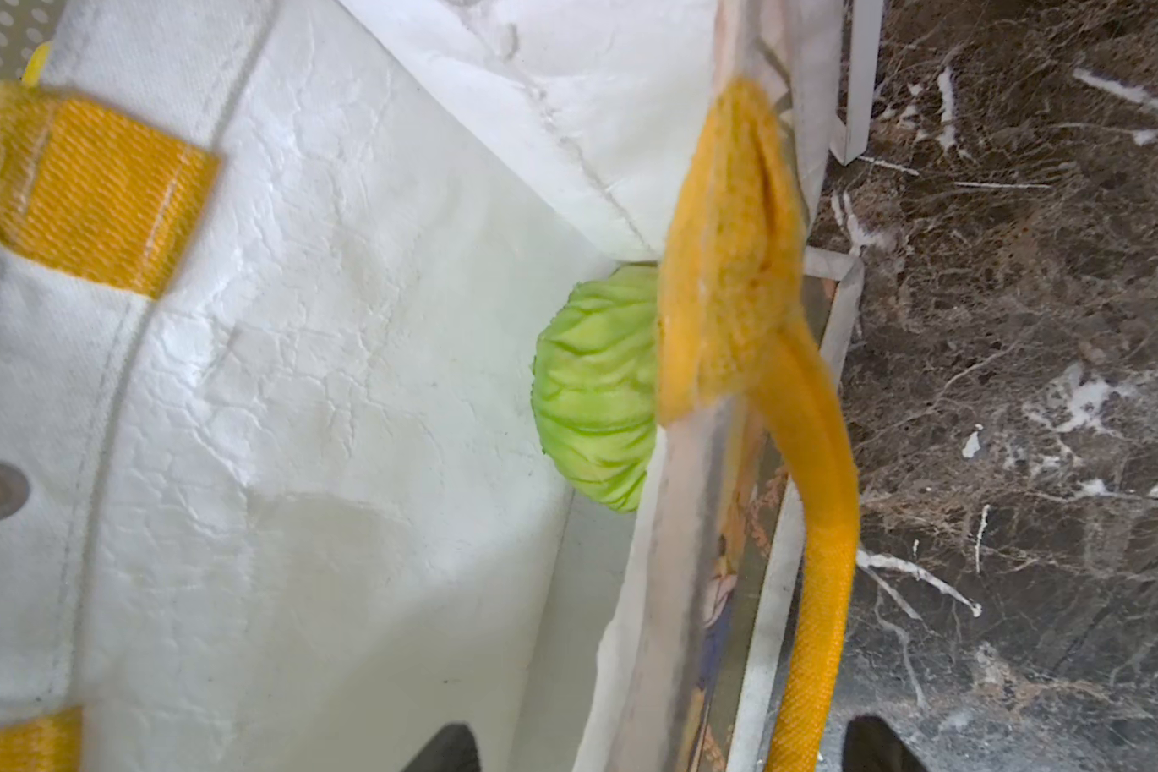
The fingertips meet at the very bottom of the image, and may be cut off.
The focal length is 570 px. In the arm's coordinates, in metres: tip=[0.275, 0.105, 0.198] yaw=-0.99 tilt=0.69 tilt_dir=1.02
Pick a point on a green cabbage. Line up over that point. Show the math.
Green cabbage: pixel (592, 397)
Going straight down, the gripper lands at: (652, 749)
Gap right in the image ≈ -0.056 m
Gap up in the image ≈ 0.076 m
Image right, in the arm's axes = (cos(yaw), sin(yaw)) = (cos(-0.99), sin(-0.99)) = (0.549, -0.836)
Image up, in the arm's axes = (-sin(yaw), cos(yaw)) = (0.836, 0.549)
Move = gap right * image right + gap up * image up = -0.056 * (0.549, -0.836) + 0.076 * (0.836, 0.549) = (0.033, 0.089) m
New position = tip + move = (0.275, 0.105) + (0.033, 0.089) = (0.308, 0.194) m
Length of the move = sqrt(0.033^2 + 0.089^2) = 0.095 m
Lined up before moving (within 0.02 m)? 0.095 >= 0.02, so no
